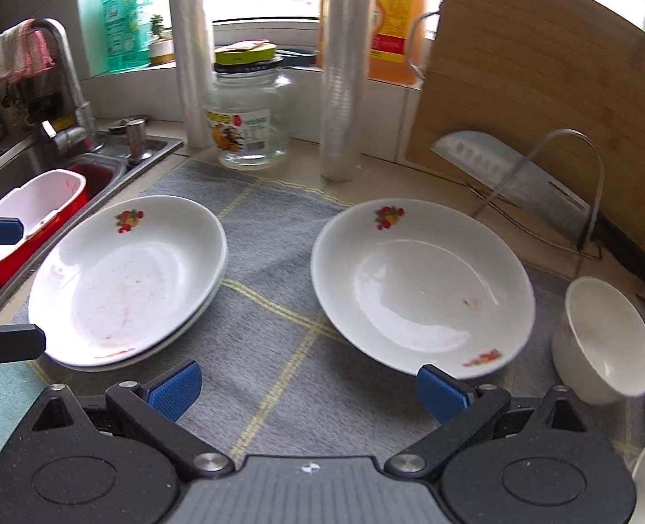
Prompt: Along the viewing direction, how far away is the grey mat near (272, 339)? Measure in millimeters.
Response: I'd estimate 239 mm.

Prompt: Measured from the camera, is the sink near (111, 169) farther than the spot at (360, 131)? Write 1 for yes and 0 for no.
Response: 1

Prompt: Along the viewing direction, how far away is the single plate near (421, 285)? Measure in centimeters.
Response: About 27.6 cm.

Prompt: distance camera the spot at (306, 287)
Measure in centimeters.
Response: It's about 27.6 cm away.

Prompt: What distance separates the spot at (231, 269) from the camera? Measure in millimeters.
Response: 277 mm or so.

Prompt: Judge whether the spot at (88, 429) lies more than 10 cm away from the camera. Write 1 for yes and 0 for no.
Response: 0

